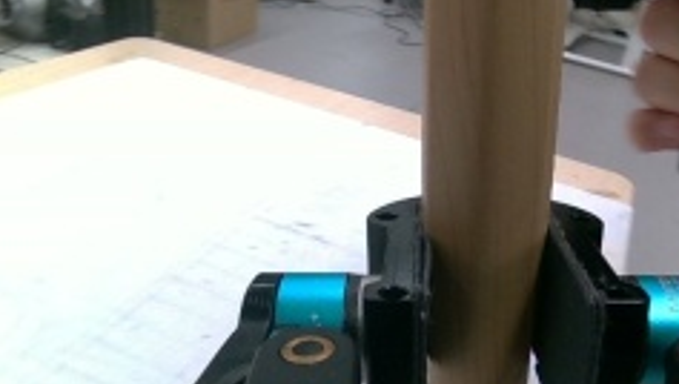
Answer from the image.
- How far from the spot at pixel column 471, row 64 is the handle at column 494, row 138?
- 0.010 m
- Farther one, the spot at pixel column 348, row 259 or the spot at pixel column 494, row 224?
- The spot at pixel column 348, row 259
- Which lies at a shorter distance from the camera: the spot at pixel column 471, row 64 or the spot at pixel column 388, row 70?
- The spot at pixel column 471, row 64
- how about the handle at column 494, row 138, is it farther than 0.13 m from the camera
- Nope
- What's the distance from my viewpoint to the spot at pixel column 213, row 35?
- 2.729 m
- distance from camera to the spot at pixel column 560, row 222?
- 0.094 m
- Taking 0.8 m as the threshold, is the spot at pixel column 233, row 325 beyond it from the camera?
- Nope
